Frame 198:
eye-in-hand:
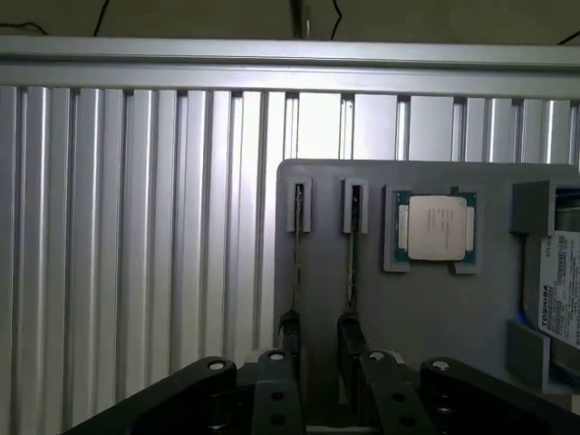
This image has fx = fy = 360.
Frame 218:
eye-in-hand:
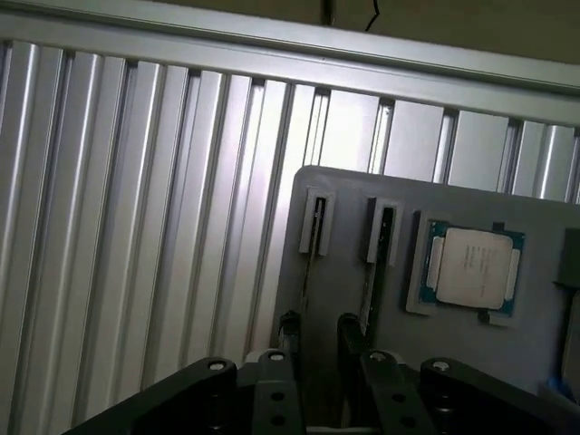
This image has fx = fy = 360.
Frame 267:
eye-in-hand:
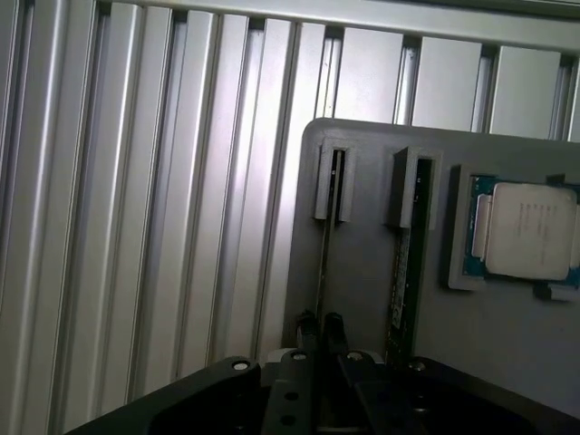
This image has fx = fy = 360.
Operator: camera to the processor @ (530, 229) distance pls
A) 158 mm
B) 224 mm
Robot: A) 158 mm
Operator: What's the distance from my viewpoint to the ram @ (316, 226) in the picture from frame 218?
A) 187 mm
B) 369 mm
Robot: A) 187 mm
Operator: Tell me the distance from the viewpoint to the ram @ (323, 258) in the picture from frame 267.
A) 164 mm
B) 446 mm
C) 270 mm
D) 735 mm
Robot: A) 164 mm
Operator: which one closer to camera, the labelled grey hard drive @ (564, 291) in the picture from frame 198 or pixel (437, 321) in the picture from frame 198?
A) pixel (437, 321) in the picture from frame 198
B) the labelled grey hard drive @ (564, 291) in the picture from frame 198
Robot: B) the labelled grey hard drive @ (564, 291) in the picture from frame 198
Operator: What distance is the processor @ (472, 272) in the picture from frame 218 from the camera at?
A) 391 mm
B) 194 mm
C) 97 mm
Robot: B) 194 mm
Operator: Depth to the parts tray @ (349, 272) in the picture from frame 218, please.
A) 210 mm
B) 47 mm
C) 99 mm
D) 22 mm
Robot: A) 210 mm
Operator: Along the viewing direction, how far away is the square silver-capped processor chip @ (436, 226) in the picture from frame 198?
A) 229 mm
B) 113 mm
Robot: A) 229 mm
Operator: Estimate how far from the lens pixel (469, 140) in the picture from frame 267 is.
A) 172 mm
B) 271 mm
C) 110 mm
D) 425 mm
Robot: A) 172 mm
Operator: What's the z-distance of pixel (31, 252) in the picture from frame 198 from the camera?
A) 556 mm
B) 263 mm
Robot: B) 263 mm
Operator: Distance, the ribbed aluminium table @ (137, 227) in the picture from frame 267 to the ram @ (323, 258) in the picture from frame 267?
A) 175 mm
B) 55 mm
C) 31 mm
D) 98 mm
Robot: D) 98 mm
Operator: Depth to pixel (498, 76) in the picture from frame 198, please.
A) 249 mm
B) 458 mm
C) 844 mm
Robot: A) 249 mm
